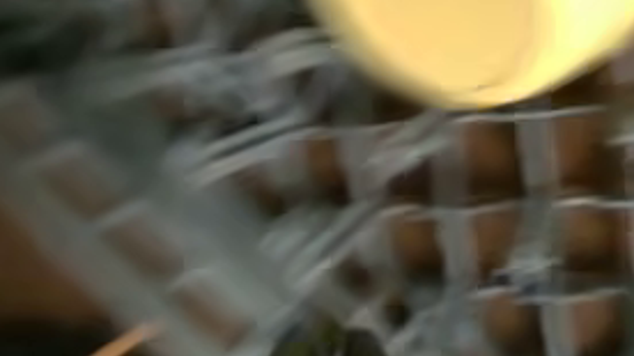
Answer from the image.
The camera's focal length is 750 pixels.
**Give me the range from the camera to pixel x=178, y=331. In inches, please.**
The distance from the camera to pixel x=178, y=331 is 11.1 inches.

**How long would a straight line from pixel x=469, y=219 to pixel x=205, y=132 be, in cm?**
As the crow flies, pixel x=469, y=219 to pixel x=205, y=132 is 12.9 centimetres.

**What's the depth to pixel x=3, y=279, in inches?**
Along the camera's viewing axis, pixel x=3, y=279 is 17.6 inches out.

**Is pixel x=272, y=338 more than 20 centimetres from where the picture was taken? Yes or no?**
yes

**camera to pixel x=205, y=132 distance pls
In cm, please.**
The range from the camera to pixel x=205, y=132 is 35.6 centimetres.

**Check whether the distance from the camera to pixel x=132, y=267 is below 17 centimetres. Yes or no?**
no

